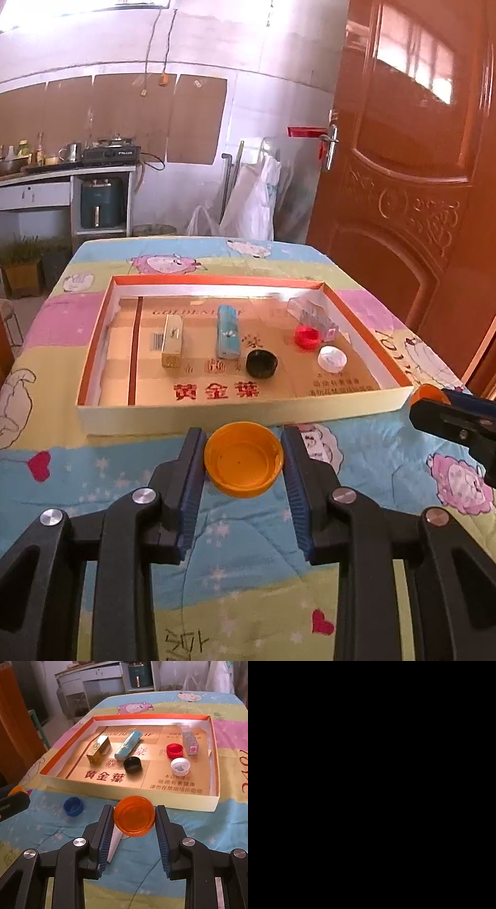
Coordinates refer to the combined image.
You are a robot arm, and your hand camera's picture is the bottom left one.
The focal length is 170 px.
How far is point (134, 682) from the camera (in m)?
1.695
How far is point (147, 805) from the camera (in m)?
0.119
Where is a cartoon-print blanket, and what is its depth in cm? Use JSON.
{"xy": [235, 825], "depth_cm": 17.9}
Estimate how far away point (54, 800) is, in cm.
26.6
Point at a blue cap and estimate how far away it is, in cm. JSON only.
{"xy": [73, 806], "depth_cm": 24.4}
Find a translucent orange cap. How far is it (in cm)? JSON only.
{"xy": [135, 816], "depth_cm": 11.6}
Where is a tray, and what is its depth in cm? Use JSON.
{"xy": [90, 790], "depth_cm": 25.0}
